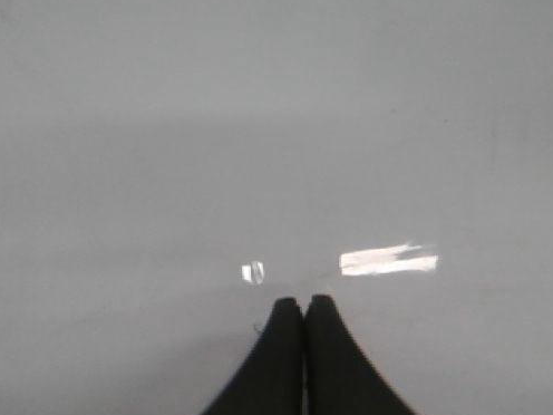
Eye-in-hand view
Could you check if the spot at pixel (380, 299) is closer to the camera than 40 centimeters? Yes
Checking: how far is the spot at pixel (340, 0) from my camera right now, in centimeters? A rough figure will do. 15 centimeters
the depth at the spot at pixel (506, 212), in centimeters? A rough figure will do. 14 centimeters
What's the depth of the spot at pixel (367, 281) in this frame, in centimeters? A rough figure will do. 15 centimeters
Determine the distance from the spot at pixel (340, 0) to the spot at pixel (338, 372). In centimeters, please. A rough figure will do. 10 centimeters
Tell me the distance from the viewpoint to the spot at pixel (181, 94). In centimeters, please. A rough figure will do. 15 centimeters
